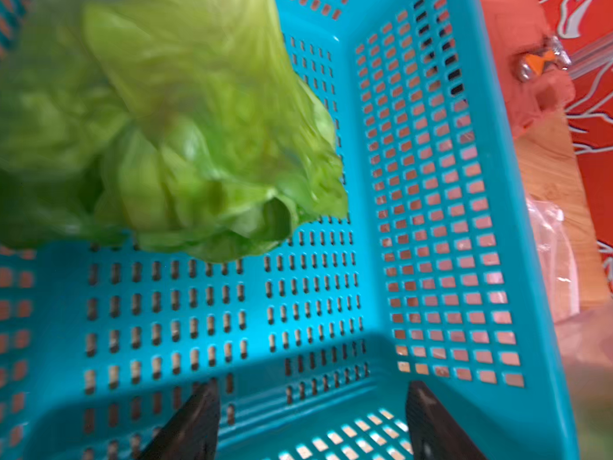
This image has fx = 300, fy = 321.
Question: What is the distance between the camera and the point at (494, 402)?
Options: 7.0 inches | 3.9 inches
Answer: 7.0 inches

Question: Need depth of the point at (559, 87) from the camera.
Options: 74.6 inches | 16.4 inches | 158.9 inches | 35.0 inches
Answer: 16.4 inches

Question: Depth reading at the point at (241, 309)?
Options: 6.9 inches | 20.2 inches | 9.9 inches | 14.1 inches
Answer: 6.9 inches

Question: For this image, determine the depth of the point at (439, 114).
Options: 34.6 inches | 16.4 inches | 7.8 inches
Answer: 7.8 inches

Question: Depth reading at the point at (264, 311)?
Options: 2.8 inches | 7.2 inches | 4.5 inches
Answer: 7.2 inches

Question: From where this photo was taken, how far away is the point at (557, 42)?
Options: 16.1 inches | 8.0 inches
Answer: 16.1 inches

